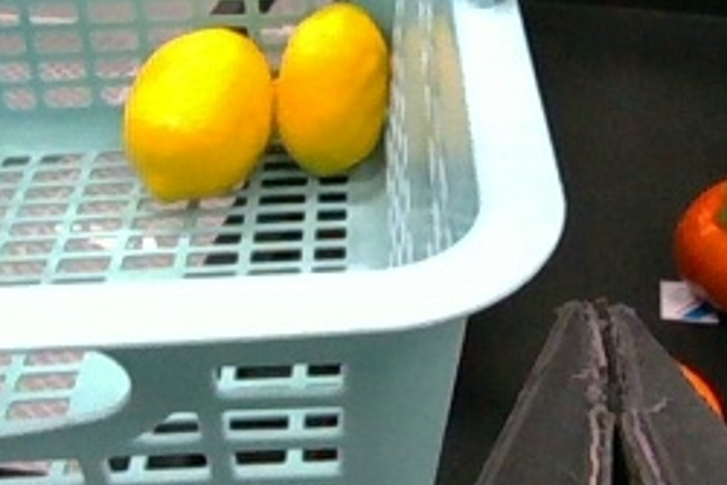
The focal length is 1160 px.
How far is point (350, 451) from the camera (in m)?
0.258
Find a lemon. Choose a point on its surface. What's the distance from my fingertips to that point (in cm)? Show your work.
Where the fingertips would meet: pixel (587, 342), depth ≈ 10.2 cm
Lemon: pixel (202, 103), depth ≈ 50.6 cm
Ahead = object depth - fingertip depth = 50.6 - 10.2 = 40.4 cm
Right of the fingertips ≈ -13.3 cm
Down from the fingertips ≈ -1.9 cm
Distance = √(ahead² + right² + down²) = √(40.4² + (-13.3)² + (-1.9)²) = 42.6 cm
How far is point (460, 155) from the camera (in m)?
0.273
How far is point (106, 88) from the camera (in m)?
0.576
